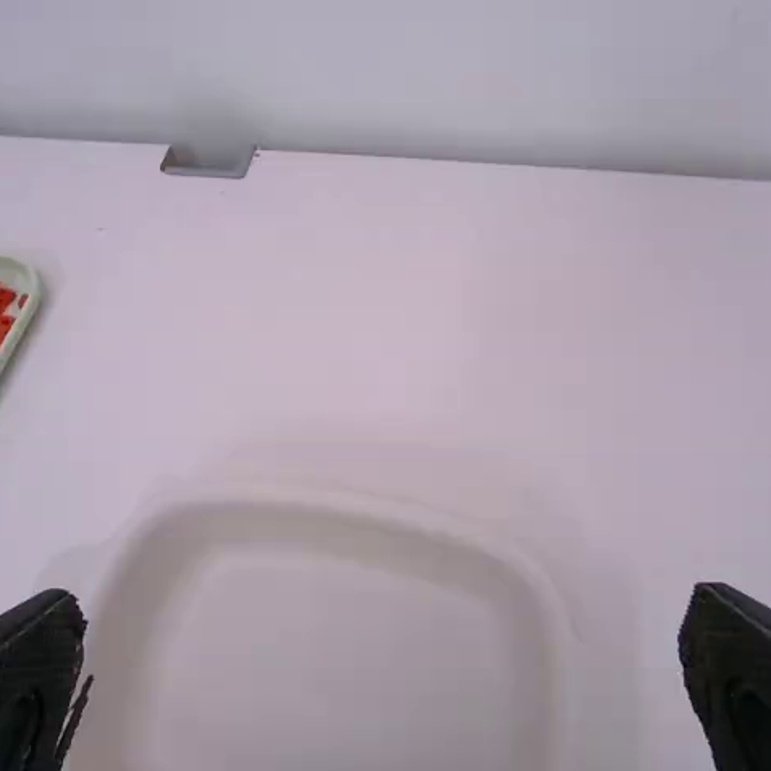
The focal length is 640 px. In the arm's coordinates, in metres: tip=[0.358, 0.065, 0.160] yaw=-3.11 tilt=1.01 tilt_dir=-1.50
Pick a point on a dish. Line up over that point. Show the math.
Dish: at (349, 500)
Spot straight below the gripper: (415, 725)
Gap right in the picture ≈ -0.025 m
Gap up in the picture ≈ 0.085 m
Picture right, in the arm's axes = (cos(yaw), sin(yaw)) = (cos(-3.11), sin(-3.11)) = (-1.000, -0.032)
Picture up, in the arm's axes = (-sin(yaw), cos(yaw)) = (0.032, -1.000)
Move = gap right * picture right + gap up * picture up = -0.025 * (-1.000, -0.032) + 0.085 * (0.032, -1.000) = (0.028, -0.084) m
New position = tip + move = (0.358, 0.065) + (0.028, -0.084) = (0.386, -0.019) m
Length of the move = sqrt(0.028^2 + (-0.084)^2) = 0.089 m
Lined up before moving (within 0.02 m)? 0.089 >= 0.02, so no
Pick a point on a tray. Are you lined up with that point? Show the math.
Tray: at (20, 286)
Spot straight below the gripper: (415, 725)
Gap right in the picture ≈ -0.237 m
Gap up in the picture ≈ 0.241 m
Picture right, in the arm's axes = (cos(yaw), sin(yaw)) = (cos(-3.11), sin(-3.11)) = (-1.000, -0.032)
Picture up, in the arm's axes = (-sin(yaw), cos(yaw)) = (0.032, -1.000)
Move = gap right * picture right + gap up * picture up = -0.237 * (-1.000, -0.032) + 0.241 * (0.032, -1.000) = (0.245, -0.233) m
New position = tip + move = (0.358, 0.065) + (0.245, -0.233) = (0.603, -0.168) m
Length of the move = sqrt(0.245^2 + (-0.233)^2) = 0.338 m
Lined up (within 0.02 m)? 0.338 >= 0.02, so no
